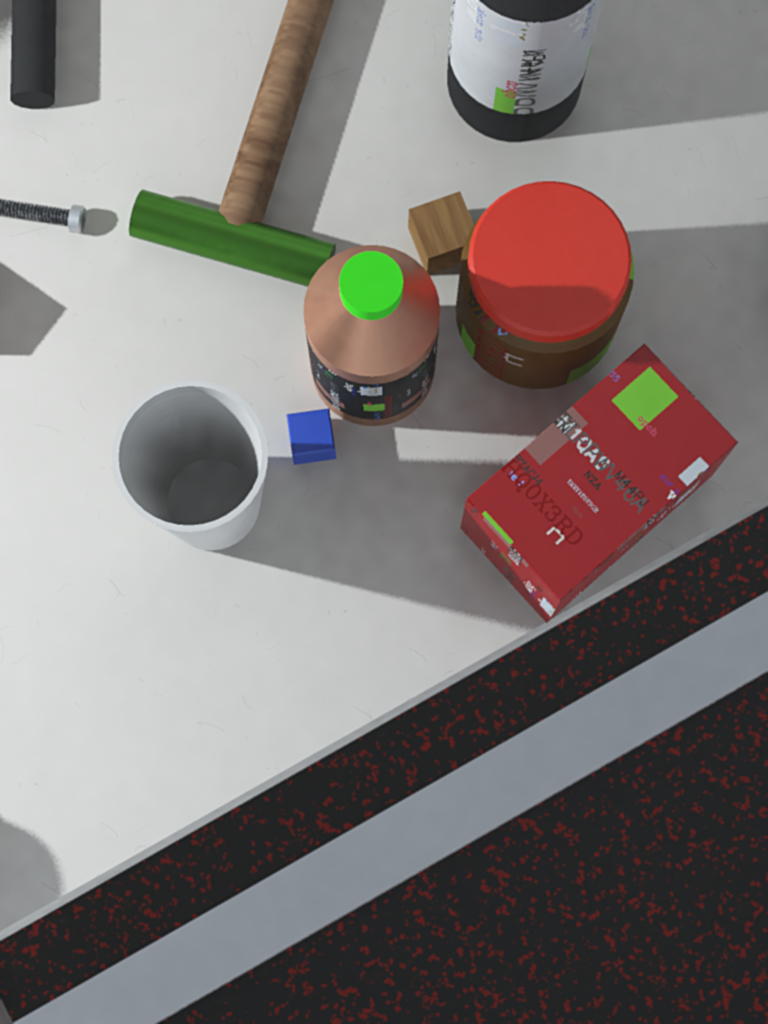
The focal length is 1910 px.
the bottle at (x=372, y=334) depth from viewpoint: 91.8 cm
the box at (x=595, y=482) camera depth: 94.9 cm
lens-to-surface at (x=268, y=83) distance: 105.0 cm
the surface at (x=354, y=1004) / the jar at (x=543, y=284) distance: 105.3 cm
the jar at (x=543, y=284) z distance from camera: 95.1 cm
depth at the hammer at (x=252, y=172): 103.8 cm
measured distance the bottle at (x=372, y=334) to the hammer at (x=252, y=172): 16.9 cm
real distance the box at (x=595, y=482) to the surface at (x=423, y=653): 13.8 cm
